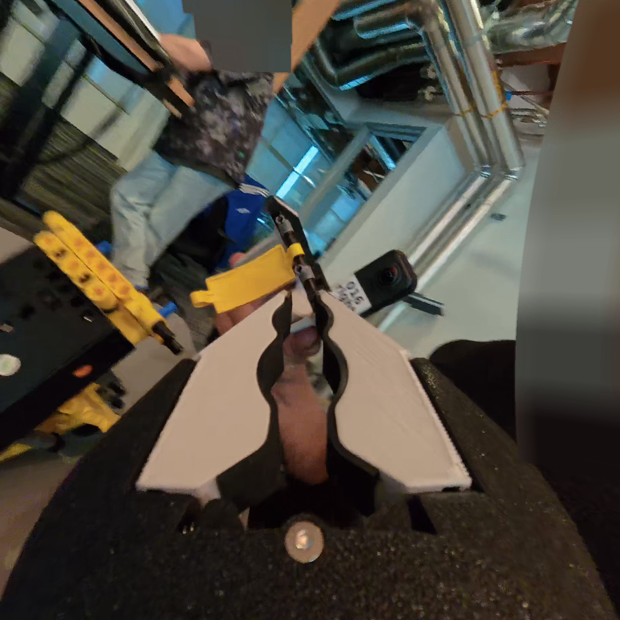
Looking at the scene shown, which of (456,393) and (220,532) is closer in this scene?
(220,532)

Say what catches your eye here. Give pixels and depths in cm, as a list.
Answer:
- yellow panel (248, 283): 20.2 cm

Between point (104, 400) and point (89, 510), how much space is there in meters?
0.141

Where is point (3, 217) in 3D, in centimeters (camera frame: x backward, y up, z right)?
(-183.5, 49.2, -166.6)

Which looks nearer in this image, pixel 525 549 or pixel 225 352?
pixel 525 549

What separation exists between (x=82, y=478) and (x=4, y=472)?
149 mm

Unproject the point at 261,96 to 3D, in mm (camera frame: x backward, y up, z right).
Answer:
(-1625, 985, -228)

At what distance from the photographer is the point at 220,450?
6.8 cm

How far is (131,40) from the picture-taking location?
44.15 inches

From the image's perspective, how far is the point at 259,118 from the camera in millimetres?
1660

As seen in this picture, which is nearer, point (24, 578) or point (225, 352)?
point (24, 578)

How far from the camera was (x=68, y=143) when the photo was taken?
14.055 feet

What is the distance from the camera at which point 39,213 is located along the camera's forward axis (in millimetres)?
2086

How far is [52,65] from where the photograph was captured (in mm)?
1119

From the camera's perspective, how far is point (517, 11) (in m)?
2.108

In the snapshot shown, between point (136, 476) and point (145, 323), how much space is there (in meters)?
0.082

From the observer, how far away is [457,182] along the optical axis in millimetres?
3178
